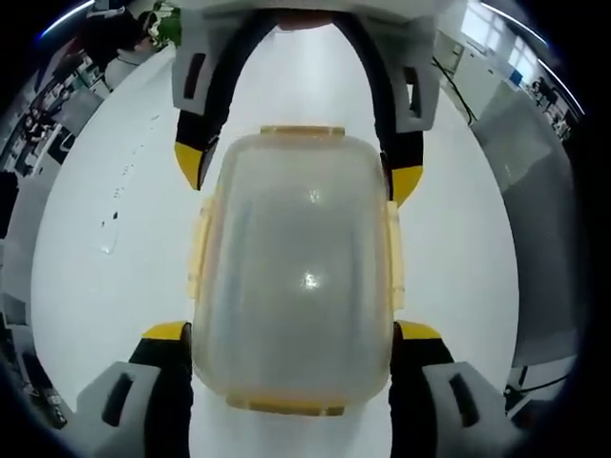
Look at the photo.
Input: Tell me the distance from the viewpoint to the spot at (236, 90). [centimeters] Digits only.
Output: 27.2
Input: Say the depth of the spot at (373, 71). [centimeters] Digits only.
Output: 6.7
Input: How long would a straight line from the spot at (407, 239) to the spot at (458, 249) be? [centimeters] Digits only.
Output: 7.1
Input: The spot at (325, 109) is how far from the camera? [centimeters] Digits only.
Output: 24.2
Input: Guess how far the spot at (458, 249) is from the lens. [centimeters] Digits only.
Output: 17.1
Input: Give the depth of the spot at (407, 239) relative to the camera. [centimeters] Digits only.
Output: 17.8
